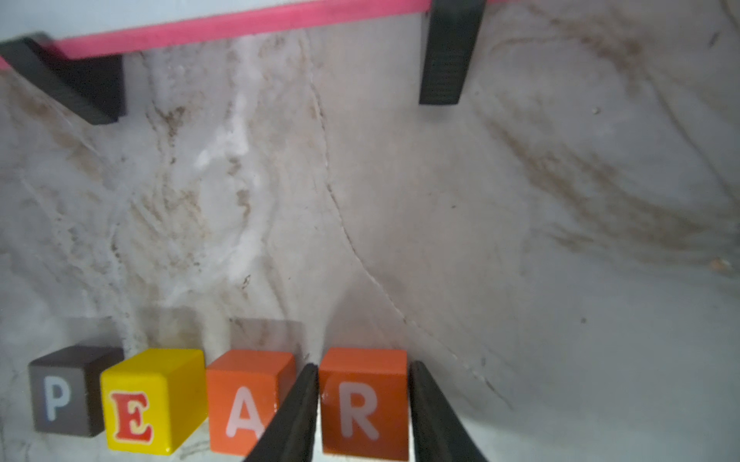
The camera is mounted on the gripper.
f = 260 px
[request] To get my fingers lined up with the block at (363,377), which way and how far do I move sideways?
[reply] Roughly 0.001 m to the left for the block at (363,377).
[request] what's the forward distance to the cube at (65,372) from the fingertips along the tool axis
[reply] That'd be 0.008 m.
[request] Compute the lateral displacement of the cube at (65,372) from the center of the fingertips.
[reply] Maybe 0.125 m to the left.
